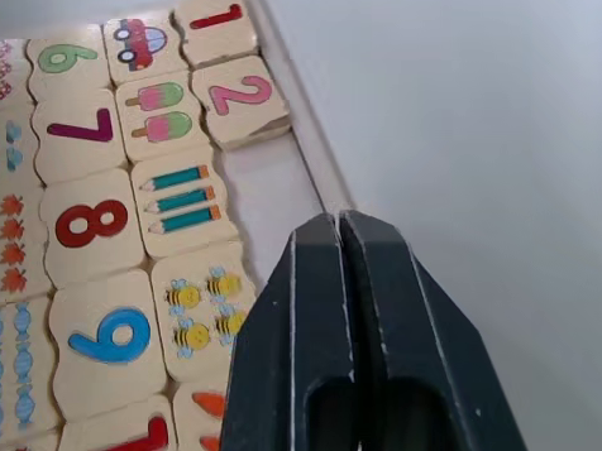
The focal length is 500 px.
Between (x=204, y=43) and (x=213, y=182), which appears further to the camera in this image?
(x=204, y=43)

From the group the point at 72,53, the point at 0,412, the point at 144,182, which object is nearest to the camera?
the point at 0,412

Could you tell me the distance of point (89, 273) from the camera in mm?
143

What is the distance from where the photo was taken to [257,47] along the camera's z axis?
18.4cm

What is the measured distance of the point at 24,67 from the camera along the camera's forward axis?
0.584 feet

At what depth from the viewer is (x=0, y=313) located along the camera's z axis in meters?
0.14

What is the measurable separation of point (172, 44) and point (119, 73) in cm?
2.3

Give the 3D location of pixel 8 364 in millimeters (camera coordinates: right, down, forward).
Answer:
(-78, 37, 131)

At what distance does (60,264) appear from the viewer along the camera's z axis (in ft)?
0.47

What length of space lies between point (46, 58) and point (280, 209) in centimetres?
10.8

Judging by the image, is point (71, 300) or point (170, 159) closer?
point (71, 300)

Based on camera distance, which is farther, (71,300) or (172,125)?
(172,125)

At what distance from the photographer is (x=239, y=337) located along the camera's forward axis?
6.8 centimetres

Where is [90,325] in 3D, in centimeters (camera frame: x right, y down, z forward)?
(-5.8, 2.7, 13.6)

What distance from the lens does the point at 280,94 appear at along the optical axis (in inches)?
6.98

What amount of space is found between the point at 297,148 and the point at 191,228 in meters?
0.04

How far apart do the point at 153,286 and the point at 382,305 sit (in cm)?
9.1

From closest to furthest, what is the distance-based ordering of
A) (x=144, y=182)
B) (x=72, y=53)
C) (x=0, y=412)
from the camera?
(x=0, y=412) → (x=144, y=182) → (x=72, y=53)

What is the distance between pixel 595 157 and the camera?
171mm

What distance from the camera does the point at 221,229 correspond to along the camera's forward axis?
0.15 meters

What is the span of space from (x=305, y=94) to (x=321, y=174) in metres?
0.04

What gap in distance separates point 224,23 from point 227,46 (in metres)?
0.01

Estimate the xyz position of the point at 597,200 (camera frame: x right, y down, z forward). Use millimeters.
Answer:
(97, -8, 164)
